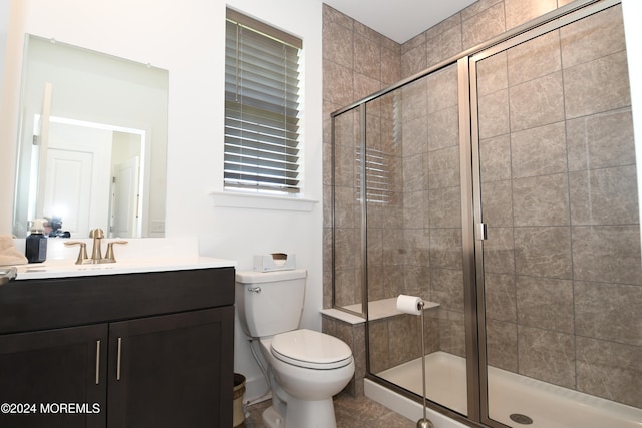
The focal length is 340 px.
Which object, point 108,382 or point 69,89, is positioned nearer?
point 108,382

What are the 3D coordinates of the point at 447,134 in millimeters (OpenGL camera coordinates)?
(704, 439, -1861)

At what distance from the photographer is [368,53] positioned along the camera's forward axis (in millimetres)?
2789

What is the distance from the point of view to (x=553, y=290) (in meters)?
1.68

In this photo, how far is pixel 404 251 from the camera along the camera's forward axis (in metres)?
2.13

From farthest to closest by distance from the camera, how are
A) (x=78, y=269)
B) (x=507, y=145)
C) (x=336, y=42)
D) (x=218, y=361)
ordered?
1. (x=336, y=42)
2. (x=507, y=145)
3. (x=218, y=361)
4. (x=78, y=269)

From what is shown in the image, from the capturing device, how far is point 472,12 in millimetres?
2527

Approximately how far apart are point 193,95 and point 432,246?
5.30ft

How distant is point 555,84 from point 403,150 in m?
0.86

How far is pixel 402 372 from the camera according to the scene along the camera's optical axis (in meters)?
1.98

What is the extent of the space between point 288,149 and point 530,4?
73.4 inches

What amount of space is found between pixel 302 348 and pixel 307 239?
2.82ft

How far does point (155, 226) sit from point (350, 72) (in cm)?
184

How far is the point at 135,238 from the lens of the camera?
169 cm

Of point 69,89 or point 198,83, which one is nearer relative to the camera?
point 69,89

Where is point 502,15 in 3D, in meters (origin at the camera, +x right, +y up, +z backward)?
(1.27, 1.39, -2.35)

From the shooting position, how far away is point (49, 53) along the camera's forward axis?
5.09 ft

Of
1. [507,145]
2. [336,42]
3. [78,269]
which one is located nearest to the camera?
[78,269]

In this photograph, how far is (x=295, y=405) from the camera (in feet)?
5.25

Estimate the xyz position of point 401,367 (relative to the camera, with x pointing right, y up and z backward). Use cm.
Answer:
(48, -91, -200)

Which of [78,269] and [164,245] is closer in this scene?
[78,269]

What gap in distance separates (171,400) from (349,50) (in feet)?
8.40

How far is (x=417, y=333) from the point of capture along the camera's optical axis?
194 centimetres
